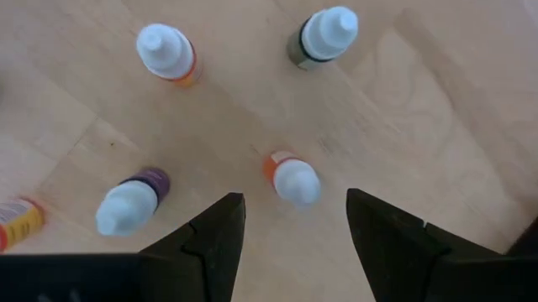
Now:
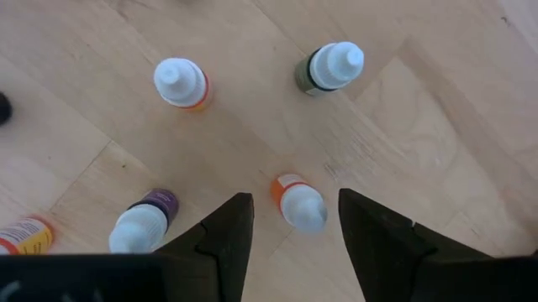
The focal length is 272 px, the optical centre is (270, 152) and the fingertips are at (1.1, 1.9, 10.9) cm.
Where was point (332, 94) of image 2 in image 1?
[326, 67]
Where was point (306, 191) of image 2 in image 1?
[299, 165]
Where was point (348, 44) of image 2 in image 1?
[341, 8]
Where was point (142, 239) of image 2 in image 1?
[131, 215]
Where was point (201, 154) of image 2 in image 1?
[191, 131]
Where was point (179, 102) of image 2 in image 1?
[165, 73]
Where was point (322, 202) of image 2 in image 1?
[316, 177]
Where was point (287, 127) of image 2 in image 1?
[280, 102]
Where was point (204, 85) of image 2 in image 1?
[191, 55]
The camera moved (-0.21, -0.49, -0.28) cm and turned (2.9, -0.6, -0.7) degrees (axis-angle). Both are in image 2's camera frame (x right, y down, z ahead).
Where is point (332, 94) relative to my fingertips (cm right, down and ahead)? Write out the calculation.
Same point in image 1: (326, 67)
Lens distortion: small
With the camera's turn undone = (326, 67) rotated by (-2.9, 0.6, 0.7) degrees = (329, 82)
Shift in y = 82 - 94 = -12 px
Pixels from centre = 82 - 152 = -70 px
Depth = (focal length · move down - pixels from centre · move ahead) / shift = (272 · (-0.49) - (-70) · (-0.28)) / (-12) = (-133.28 - 19.6) / (-12) = -152.88 / (-12) = 12.7 cm
Right of the camera = (x - centre x) · depth / focal length = (332 - 270) · 12.7 / 272 = 2.9 cm
Down from the camera = (y - centre y) · depth / focal length = (94 - 152) · 12.7 / 272 = -2.7 cm
From the fingertips = (right, down, depth) - fingertips = (2.9, -2.7, 12.7) - (1.1, 1.9, 10.9) = (1.8, -4.6, 1.8) cm
If I closed now, would that point be between the fingertips? no
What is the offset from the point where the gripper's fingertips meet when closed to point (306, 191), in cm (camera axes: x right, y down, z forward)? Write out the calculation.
Same point in image 1: (299, 165)
Lens distortion: small
With the camera's turn undone = (299, 165) rotated by (-2.9, 0.6, 0.7) degrees = (302, 179)
Shift in y = 179 - 191 = -12 px
Pixels from centre = 179 - 152 = 27 px
Depth = (focal length · move down - pixels from centre · move ahead) / shift = (272 · (-0.49) - 27 · (-0.28)) / (-12) = (-133.28 - (-7.56)) / (-12) = -125.72 / (-12) = 10.5 cm
Right of the camera = (x - centre x) · depth / focal length = (306 - 270) · 10.5 / 272 = 1.4 cm
Down from the camera = (y - centre y) · depth / focal length = (191 - 152) · 10.5 / 272 = 1.5 cm
From the fingertips = (right, down, depth) - fingertips = (1.4, 1.5, 10.5) - (1.1, 1.9, 10.9) = (0.3, -0.4, -0.4) cm
If I closed now, would that point be between the fingertips? yes
